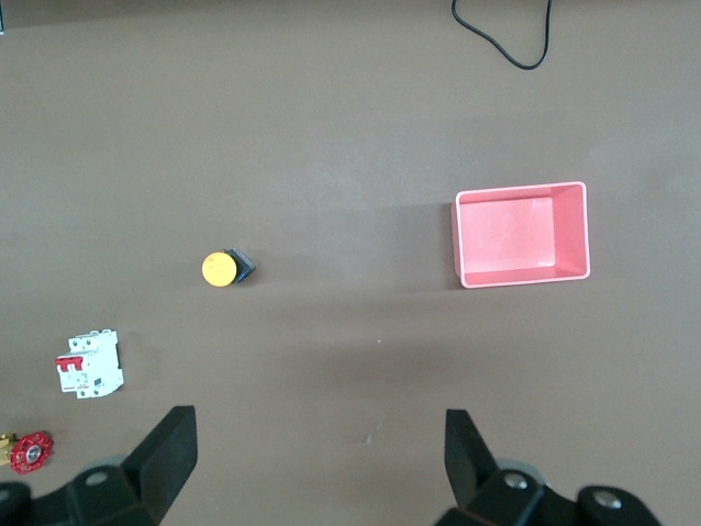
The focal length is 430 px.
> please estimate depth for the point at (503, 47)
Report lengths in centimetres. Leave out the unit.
52.7
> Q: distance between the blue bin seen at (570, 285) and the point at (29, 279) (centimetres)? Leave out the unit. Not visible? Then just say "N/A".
N/A
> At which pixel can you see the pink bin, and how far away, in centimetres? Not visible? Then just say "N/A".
(523, 234), 54.1 cm
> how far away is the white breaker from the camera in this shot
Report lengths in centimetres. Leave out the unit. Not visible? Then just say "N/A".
51.6
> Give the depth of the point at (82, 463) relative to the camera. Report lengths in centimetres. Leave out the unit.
58.6
